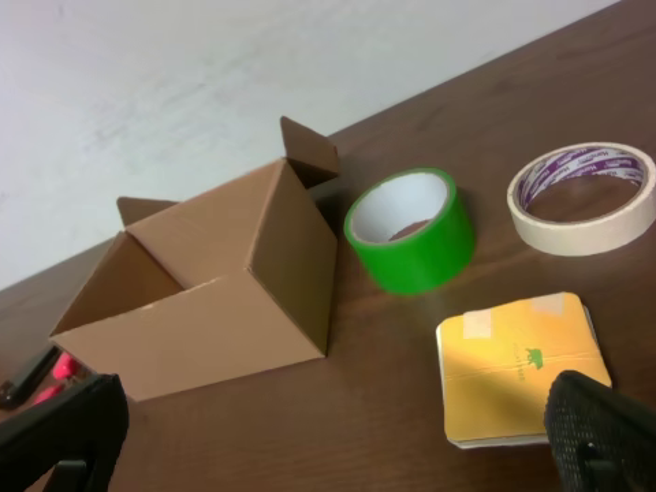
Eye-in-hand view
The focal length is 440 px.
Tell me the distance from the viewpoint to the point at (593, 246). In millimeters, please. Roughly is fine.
271 mm
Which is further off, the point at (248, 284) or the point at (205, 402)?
the point at (205, 402)
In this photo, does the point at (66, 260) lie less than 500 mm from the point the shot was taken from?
no
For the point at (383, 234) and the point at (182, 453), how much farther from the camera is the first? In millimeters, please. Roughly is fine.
59 mm
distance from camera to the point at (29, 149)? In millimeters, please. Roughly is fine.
648 mm
